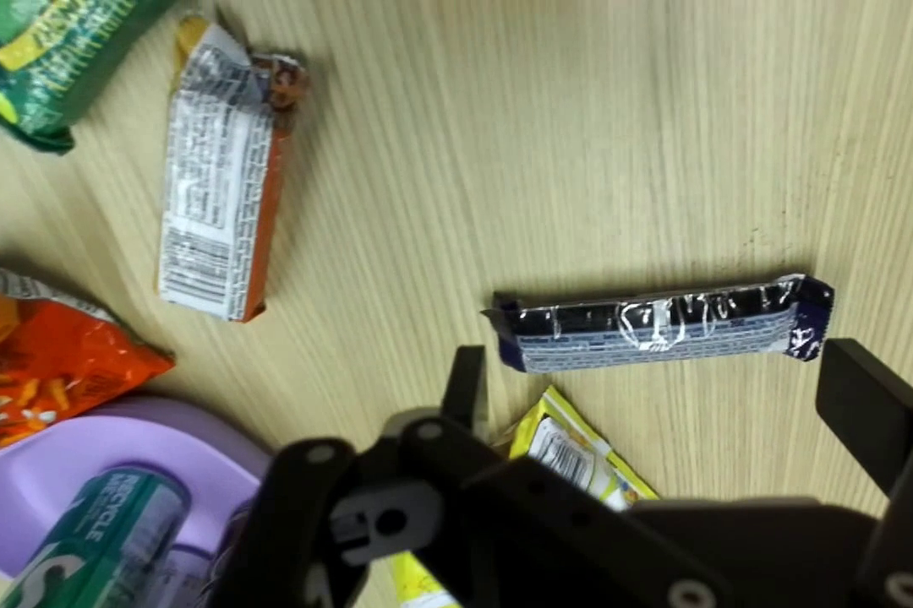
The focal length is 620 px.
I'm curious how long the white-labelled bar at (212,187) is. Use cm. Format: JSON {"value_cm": 11.4}
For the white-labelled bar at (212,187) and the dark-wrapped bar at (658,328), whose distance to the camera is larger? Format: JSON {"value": "dark-wrapped bar"}
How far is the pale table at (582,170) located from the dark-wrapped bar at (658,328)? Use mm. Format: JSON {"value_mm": 81}
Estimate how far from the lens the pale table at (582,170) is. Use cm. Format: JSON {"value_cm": 26.5}
